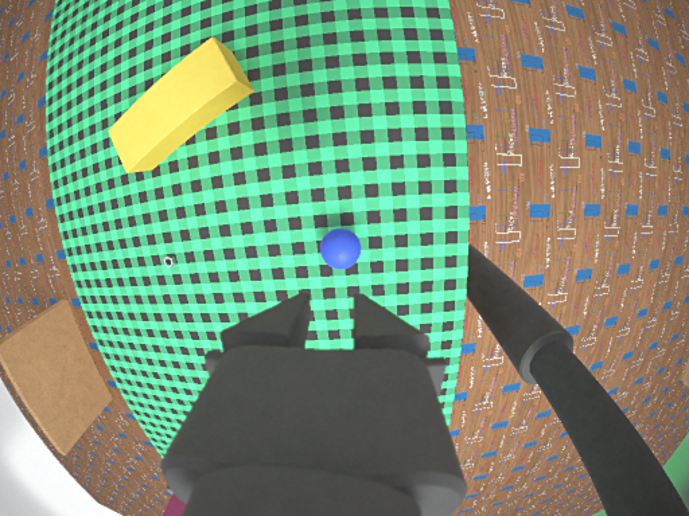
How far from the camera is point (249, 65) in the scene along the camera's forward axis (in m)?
0.260

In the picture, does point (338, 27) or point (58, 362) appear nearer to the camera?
point (338, 27)

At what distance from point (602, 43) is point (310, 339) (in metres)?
1.633

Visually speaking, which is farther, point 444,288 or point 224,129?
point 444,288

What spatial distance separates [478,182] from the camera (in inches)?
40.25

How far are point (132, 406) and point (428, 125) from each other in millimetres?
653

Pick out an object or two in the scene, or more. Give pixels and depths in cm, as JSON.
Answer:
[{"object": "ball", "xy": [341, 249], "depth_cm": 27.6}, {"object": "block", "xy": [179, 106], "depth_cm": 23.0}]

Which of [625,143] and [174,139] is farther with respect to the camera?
[625,143]

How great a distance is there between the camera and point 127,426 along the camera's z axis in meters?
1.644

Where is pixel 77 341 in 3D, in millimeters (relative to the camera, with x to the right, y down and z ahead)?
(-1655, 521, 1336)

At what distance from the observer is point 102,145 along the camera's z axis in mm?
288

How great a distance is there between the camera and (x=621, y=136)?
0.894 meters

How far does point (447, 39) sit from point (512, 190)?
3.097 ft

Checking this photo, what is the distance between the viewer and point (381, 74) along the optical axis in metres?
0.259

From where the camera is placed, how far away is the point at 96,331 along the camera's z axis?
382mm

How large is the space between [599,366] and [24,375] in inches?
125.66

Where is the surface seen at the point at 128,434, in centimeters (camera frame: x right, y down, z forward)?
(-168.0, 137.7, 168.3)

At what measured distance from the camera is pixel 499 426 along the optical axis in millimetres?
1411
